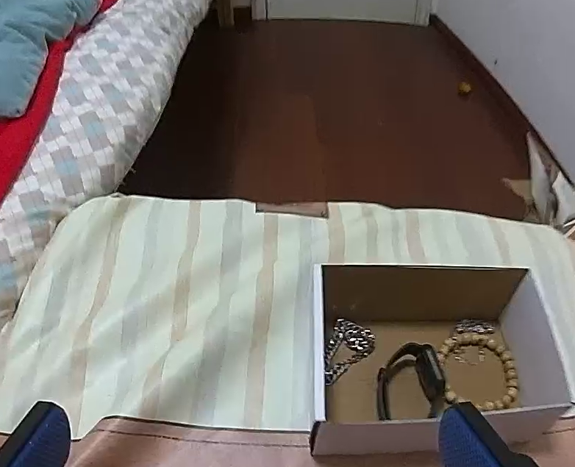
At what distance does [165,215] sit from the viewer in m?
0.463

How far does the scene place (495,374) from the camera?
13.22 inches

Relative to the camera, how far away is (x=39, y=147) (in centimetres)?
51.8

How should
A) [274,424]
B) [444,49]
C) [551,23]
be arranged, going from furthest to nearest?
1. [444,49]
2. [551,23]
3. [274,424]

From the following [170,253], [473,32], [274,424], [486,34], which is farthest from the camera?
[473,32]

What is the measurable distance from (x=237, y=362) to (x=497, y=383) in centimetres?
21.6

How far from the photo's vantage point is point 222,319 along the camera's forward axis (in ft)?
1.148

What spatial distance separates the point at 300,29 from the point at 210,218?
192.3 centimetres

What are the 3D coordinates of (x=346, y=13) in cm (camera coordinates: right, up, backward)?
(33.0, 117.5, -219.4)

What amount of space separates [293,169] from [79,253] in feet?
2.977

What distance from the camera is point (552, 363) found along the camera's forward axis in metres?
0.279

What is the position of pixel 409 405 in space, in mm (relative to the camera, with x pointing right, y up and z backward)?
(96, -130, -319)

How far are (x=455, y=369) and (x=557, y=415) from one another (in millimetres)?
102

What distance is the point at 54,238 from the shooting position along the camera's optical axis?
43.6 centimetres

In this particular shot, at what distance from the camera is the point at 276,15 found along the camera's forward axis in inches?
86.55

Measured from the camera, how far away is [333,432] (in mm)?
253

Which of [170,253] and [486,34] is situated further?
[486,34]

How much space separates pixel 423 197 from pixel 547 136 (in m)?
0.539

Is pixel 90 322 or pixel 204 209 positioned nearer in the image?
pixel 90 322

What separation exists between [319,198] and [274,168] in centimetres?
17.4

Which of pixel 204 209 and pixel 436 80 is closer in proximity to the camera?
pixel 204 209

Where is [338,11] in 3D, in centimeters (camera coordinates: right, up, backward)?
(28.7, 118.3, -218.7)

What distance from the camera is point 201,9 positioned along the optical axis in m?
1.117
